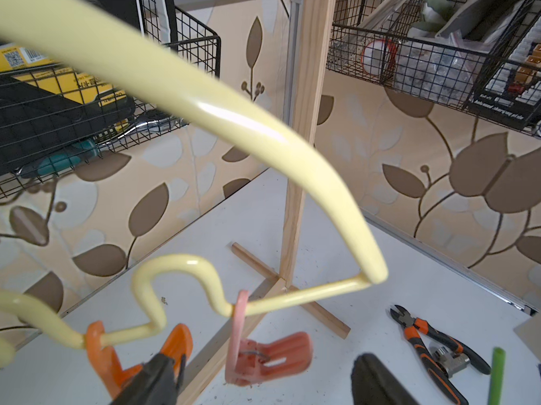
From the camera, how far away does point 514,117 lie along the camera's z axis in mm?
342

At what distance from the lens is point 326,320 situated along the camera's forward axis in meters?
0.467

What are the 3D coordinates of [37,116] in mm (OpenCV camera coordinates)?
(-174, -59, 200)

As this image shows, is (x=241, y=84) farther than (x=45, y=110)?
Yes

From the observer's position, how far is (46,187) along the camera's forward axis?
381mm

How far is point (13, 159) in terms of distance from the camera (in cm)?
20.3

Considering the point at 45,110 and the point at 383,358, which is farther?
the point at 383,358

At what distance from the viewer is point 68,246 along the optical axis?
440mm

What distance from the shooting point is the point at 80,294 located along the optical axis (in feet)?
1.616

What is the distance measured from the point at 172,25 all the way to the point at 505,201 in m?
0.634

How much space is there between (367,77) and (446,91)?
0.439 ft

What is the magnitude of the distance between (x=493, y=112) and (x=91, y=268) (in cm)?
67.6

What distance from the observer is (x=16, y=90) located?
18.3 cm

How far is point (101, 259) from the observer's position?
0.497 m

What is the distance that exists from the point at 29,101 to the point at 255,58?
47.4cm

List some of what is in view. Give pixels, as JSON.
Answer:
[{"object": "hanger", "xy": [198, 96]}]

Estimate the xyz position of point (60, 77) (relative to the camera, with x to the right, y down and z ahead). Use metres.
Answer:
(-0.154, -0.085, 0.198)

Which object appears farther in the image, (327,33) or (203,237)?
(203,237)
